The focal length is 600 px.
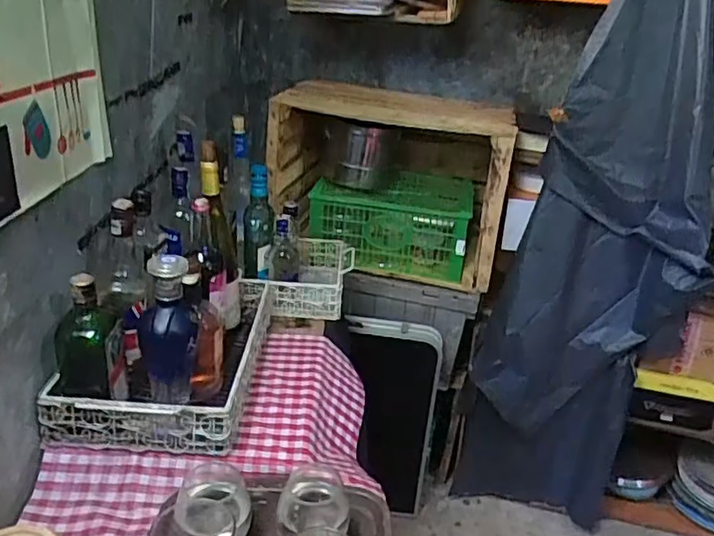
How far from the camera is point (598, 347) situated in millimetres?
1423

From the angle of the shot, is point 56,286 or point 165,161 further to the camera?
point 165,161

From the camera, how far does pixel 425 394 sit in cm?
158.6

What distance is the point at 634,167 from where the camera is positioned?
125.7cm

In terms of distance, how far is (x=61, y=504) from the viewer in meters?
0.799

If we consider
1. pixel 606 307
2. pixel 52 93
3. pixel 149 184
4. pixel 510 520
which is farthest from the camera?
pixel 510 520

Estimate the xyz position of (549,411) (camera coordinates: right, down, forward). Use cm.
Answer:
(50.4, 37.5, 154.0)

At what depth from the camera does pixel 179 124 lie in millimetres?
1388

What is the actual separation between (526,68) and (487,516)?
1.227 metres

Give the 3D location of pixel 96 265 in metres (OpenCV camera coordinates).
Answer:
(-0.413, -0.004, 0.976)

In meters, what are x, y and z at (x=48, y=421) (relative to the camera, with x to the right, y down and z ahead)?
(-0.408, 0.203, 0.815)

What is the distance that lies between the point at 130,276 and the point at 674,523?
158.4 cm

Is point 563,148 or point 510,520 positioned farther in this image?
point 510,520

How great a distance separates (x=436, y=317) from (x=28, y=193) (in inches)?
38.02

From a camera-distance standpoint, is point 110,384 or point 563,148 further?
point 563,148

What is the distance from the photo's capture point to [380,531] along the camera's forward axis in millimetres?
793

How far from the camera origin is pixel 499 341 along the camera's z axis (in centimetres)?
145.4

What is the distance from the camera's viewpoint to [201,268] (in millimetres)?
922

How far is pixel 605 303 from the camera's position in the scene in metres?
1.384

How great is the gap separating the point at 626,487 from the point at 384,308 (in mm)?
885

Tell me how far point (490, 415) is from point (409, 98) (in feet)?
2.931

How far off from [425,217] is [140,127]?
67.5 cm

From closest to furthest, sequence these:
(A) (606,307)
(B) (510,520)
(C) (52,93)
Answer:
(C) (52,93) < (A) (606,307) < (B) (510,520)
